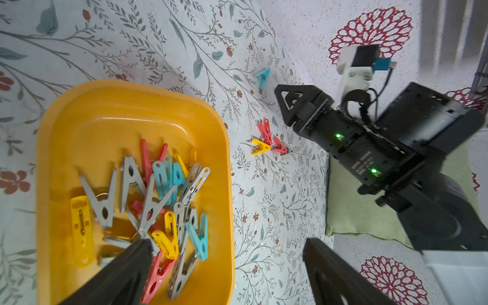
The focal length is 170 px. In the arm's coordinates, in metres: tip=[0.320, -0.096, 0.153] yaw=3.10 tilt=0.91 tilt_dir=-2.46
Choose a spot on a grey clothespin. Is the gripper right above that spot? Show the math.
Grey clothespin: at (102, 207)
Where the gripper would land: (151, 208)
Gap right in the image ≈ -0.041 m
Gap up in the image ≈ 0.005 m
Image right, in the arm's axes = (cos(yaw), sin(yaw)) = (cos(3.10), sin(3.10)) = (-0.999, 0.042)
Image up, in the arm's axes = (-sin(yaw), cos(yaw)) = (-0.042, -0.999)
Move = gap right × image right + gap up × image up = -0.041 × (-0.999, 0.042) + 0.005 × (-0.042, -0.999) = (0.041, -0.007) m
New position = tip + move = (0.320, -0.096) + (0.041, -0.007) = (0.361, -0.103) m
Length of the move = √(0.041² + (-0.007)²) = 0.042 m
Lined up (within 0.02 m)? 0.042 ≥ 0.02, so no
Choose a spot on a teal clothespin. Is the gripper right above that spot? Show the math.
Teal clothespin: at (199, 239)
Where the gripper would land: (151, 208)
Gap right in the image ≈ 0.062 m
Gap up in the image ≈ -0.048 m
Image right, in the arm's axes = (cos(yaw), sin(yaw)) = (cos(3.10), sin(3.10)) = (-0.999, 0.042)
Image up, in the arm's axes = (-sin(yaw), cos(yaw)) = (-0.042, -0.999)
Move = gap right × image right + gap up × image up = 0.062 × (-0.999, 0.042) + (-0.048) × (-0.042, -0.999) = (-0.060, 0.051) m
New position = tip + move = (0.320, -0.096) + (-0.060, 0.051) = (0.260, -0.045) m
Length of the move = √((-0.060)² + 0.051²) = 0.079 m
Lined up (within 0.02 m)? 0.079 ≥ 0.02, so no
